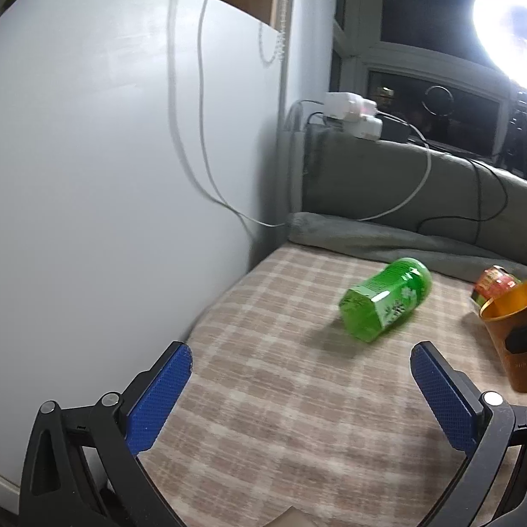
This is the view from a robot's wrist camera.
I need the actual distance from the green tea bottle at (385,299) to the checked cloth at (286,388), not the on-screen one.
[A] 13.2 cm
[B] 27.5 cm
A
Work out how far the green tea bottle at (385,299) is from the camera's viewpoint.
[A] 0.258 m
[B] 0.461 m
A
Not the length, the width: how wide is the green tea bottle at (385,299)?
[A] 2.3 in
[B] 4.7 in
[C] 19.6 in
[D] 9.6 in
A
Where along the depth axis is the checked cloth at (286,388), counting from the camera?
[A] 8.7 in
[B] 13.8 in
A
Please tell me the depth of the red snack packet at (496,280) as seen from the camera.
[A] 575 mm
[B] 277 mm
B
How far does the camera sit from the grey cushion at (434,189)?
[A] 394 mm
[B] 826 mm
A
